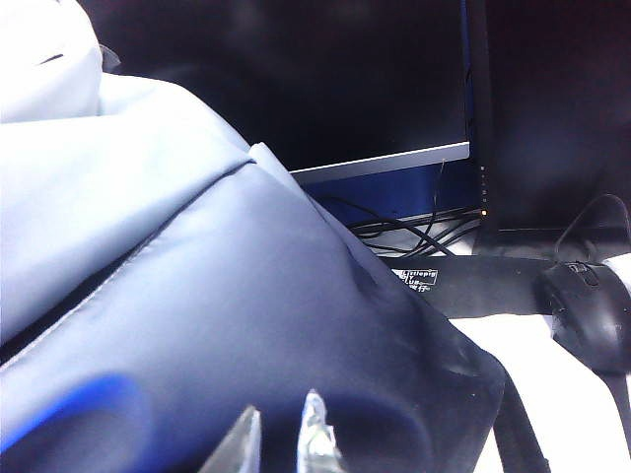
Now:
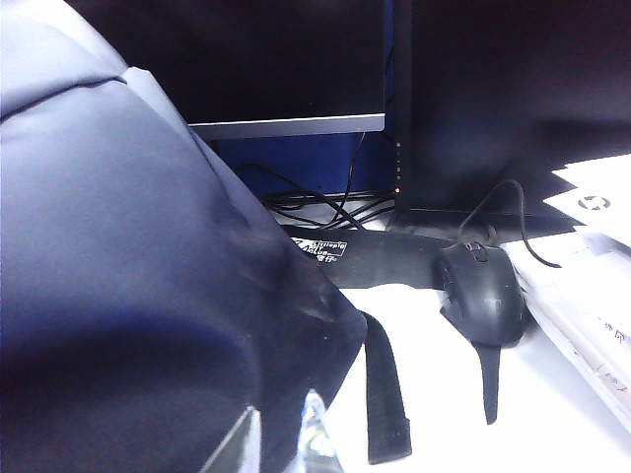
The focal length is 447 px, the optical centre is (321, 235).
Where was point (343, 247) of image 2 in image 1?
[434, 275]
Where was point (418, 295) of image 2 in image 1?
[528, 323]
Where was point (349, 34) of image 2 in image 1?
[428, 70]
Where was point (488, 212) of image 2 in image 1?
[583, 226]
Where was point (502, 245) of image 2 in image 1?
[605, 262]
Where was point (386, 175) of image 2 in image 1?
[462, 193]
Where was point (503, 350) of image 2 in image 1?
[628, 377]
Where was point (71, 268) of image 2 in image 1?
[265, 360]
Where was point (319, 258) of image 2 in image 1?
[412, 288]
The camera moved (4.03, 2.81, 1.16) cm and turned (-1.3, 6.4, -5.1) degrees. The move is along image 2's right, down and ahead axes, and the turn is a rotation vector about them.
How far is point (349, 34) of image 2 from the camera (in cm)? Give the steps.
In image 1: (428, 70)
Lens distortion: small
Without the rotation = (428, 70) rotated by (1.3, -6.4, 5.1) degrees = (391, 70)
Shift in x = 391 − 349 = 42 px
Pixels from centre = 391 − 321 = 70 px
Depth = (focal length × move right − pixels from centre × move ahead) / shift = (447 × 4.03 − 70 × 1.16) / 42 = (1801.41 − 81.2) / 42 = 1720.21 / 42 = 41.0 cm
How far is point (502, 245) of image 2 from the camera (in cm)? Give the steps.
In image 1: (605, 262)
Lens distortion: small
Without the rotation = (605, 262) rotated by (1.3, -6.4, 5.1) degrees = (536, 272)
Shift in x = 536 − 502 = 34 px
Pixels from centre = 536 − 321 = 215 px
Depth = (focal length × move right − pixels from centre × move ahead) / shift = (447 × 4.03 − 215 × 1.16) / 34 = (1801.41 − 249.4) / 34 = 1552.01 / 34 = 45.6 cm
